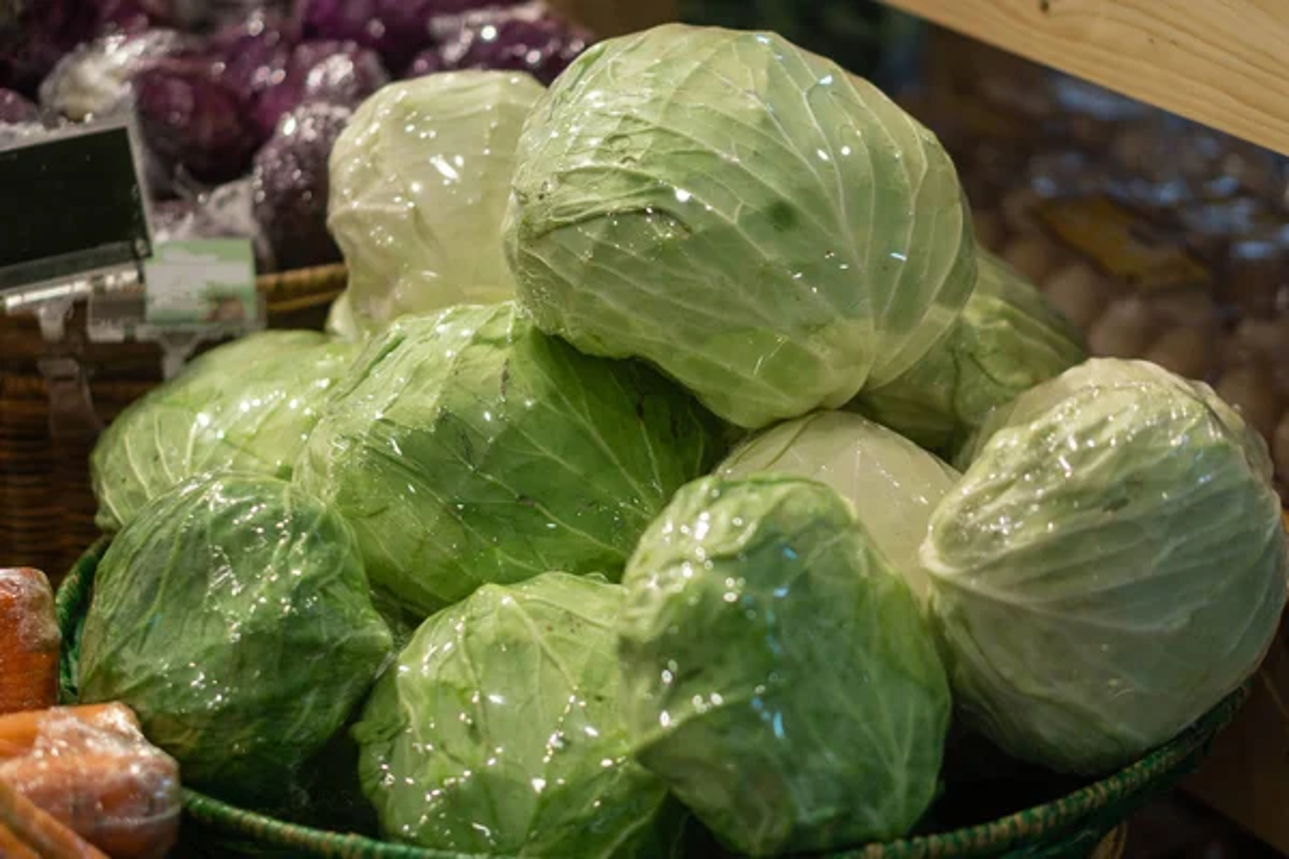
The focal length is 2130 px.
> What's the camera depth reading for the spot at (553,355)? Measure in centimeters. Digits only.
112
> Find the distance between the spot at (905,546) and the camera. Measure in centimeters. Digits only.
105
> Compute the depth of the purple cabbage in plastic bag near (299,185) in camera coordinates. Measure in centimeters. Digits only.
142
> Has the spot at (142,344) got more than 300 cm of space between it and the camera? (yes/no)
No
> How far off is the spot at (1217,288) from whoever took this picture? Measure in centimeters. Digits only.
149
